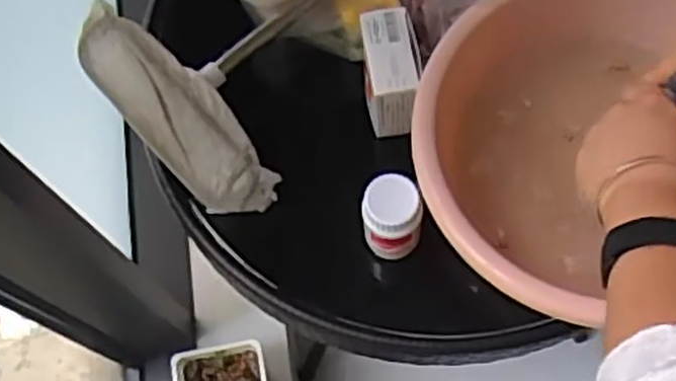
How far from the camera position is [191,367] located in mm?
1049

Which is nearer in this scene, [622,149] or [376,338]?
[622,149]

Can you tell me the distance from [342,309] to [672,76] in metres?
0.434

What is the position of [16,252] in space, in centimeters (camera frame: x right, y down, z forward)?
(-27.0, 5.3, 68.1)

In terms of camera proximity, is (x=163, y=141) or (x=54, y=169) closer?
(x=163, y=141)

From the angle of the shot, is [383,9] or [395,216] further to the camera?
[383,9]

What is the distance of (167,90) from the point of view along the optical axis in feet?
2.198

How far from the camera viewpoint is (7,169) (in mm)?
586

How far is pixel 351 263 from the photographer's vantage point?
84.5cm

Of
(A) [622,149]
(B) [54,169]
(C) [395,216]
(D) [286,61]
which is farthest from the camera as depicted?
(B) [54,169]

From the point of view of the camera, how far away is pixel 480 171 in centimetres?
65.3

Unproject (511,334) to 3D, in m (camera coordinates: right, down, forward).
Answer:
(0.144, 0.120, 0.638)

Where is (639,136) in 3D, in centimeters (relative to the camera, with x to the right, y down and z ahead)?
(19.1, -3.4, 48.5)

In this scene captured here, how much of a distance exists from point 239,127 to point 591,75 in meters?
0.324

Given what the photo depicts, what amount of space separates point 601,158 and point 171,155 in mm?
360

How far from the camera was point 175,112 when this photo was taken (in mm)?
670

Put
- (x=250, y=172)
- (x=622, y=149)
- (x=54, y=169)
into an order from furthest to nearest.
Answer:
1. (x=54, y=169)
2. (x=250, y=172)
3. (x=622, y=149)

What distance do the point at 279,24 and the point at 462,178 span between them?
0.210 meters

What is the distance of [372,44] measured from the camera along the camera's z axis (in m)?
0.659

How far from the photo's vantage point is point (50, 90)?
241.9cm

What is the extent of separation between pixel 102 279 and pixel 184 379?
25.8cm

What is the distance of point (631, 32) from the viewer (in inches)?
26.84

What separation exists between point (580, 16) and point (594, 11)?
0.49 inches
